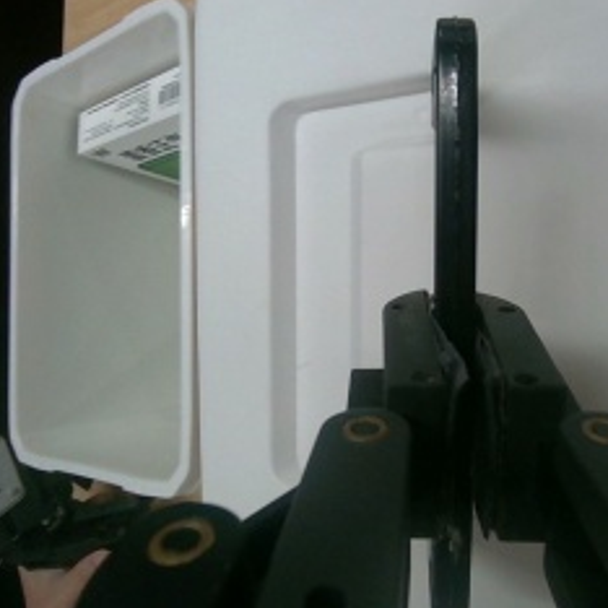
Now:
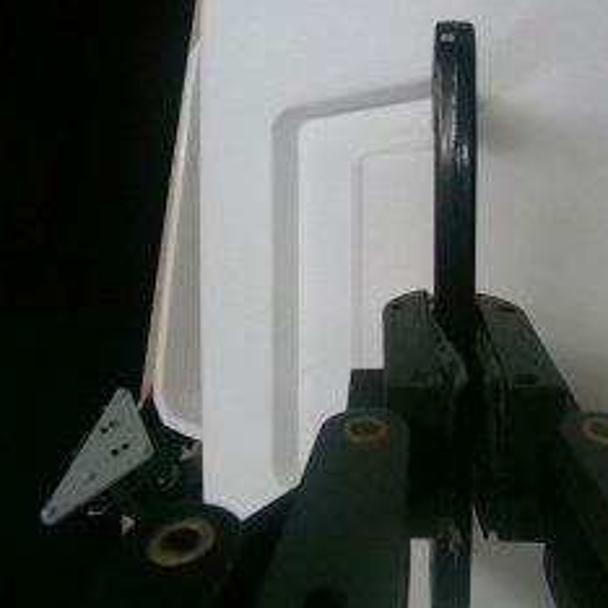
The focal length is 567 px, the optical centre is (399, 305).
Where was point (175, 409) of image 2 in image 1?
[33, 444]
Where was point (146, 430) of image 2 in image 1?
[18, 472]
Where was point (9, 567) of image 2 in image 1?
out of view
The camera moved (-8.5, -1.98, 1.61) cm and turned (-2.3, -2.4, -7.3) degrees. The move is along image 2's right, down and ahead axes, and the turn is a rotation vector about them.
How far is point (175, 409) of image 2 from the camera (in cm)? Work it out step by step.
Same point in image 1: (33, 444)
Lens distortion: small
Without the rotation = (33, 444) rotated by (2.3, 2.4, 7.3) degrees = (56, 372)
Disparity in x = 56 − 175 = -119 px
Pixels from centre = 56 − 399 = -343 px
Depth = (focal length × move right − pixels from centre × move ahead) ÷ disparity = (567 × (-8.5) − (-343) × 1.61) ÷ (-119) = (-4819.5 − (-552.23)) ÷ (-119) = -4267.27 ÷ (-119) = 35.9 cm
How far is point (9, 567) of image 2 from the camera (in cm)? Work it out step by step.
Same point in image 1: out of view, so can't triangulate
Depth by eye ≈ 98.6 cm
